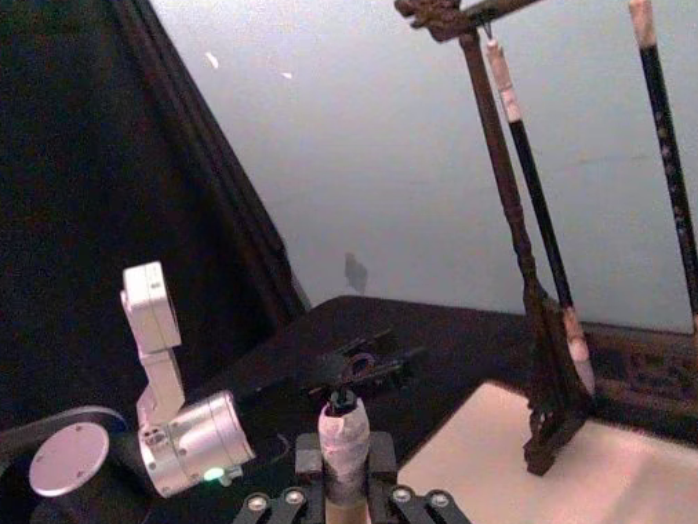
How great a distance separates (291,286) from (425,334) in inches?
16.67

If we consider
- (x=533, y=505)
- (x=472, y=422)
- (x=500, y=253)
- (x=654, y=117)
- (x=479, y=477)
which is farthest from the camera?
(x=500, y=253)

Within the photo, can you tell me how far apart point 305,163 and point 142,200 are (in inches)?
11.83

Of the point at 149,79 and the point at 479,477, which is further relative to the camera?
the point at 149,79

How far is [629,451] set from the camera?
0.422 meters

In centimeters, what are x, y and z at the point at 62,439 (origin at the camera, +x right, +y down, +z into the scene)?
(-20.8, 12.9, 37.8)

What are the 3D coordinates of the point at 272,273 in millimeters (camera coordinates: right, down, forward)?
(-149, 23, 1048)

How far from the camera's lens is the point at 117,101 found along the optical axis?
0.909m

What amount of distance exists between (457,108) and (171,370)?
41.8 cm

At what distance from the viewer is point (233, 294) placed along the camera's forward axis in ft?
3.361

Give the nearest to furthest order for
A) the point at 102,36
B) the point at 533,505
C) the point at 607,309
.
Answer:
the point at 533,505 < the point at 607,309 < the point at 102,36

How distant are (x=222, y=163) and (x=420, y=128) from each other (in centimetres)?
46.5

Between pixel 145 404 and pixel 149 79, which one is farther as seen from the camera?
pixel 149 79

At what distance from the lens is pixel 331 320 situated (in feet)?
2.902

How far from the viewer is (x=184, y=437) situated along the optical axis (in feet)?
1.250

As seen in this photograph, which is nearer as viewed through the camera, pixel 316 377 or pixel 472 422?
pixel 316 377

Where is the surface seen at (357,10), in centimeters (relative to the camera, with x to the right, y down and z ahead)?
(1.0, -28.9, 63.0)

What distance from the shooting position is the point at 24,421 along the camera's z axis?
31.04 inches

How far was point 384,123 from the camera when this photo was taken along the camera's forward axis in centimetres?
69.1

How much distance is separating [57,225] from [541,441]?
76.2 centimetres

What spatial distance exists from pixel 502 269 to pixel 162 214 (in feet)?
1.948

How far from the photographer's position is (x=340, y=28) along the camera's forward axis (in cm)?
66.4

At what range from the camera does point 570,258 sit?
1.927 ft
